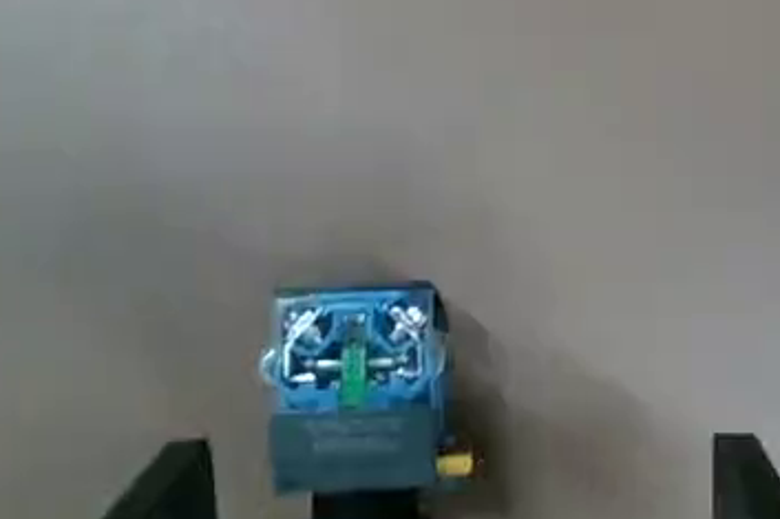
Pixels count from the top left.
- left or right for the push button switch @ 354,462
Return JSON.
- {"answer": "left"}
